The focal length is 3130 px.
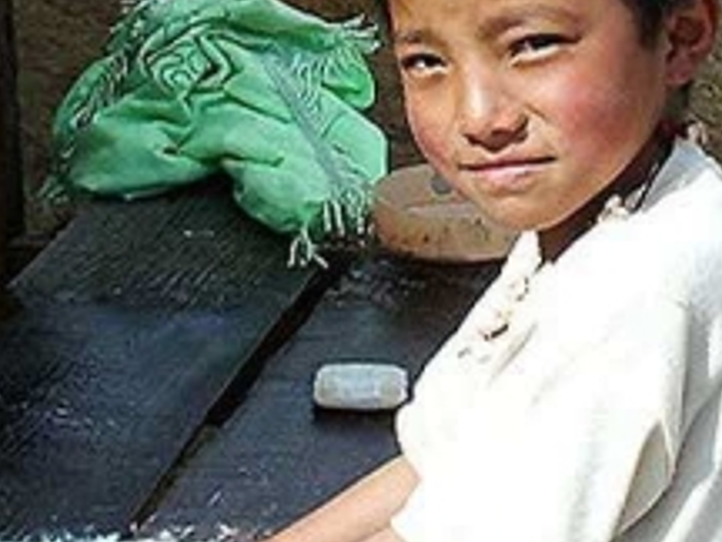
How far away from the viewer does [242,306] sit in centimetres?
517

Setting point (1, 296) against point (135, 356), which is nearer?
point (135, 356)

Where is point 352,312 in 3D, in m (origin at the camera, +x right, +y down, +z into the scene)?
(-0.01, 0.07, 5.24)

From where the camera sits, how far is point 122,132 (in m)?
5.95

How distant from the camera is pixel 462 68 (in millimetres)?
2716

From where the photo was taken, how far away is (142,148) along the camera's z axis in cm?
586

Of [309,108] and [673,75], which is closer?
[673,75]

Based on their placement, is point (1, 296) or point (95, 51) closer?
point (1, 296)

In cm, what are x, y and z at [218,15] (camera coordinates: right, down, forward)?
(-27, -49, 599)

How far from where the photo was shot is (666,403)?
262 centimetres

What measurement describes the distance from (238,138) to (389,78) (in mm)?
2985

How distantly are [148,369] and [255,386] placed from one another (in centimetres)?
18

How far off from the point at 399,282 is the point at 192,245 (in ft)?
1.29

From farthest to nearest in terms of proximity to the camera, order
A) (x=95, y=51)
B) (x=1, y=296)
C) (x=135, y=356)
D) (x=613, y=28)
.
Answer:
(x=95, y=51), (x=1, y=296), (x=135, y=356), (x=613, y=28)

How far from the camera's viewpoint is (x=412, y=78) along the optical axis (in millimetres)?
2775

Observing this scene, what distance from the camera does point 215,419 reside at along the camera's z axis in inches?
184

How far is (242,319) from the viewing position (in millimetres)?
5091

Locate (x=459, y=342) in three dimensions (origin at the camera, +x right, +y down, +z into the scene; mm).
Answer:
(92, 67, 2924)

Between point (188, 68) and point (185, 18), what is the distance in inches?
4.8

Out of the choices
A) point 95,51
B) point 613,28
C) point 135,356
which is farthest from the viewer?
point 95,51

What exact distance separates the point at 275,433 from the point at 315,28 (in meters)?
1.75

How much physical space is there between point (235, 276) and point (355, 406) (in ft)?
2.63

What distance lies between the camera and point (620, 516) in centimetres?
263
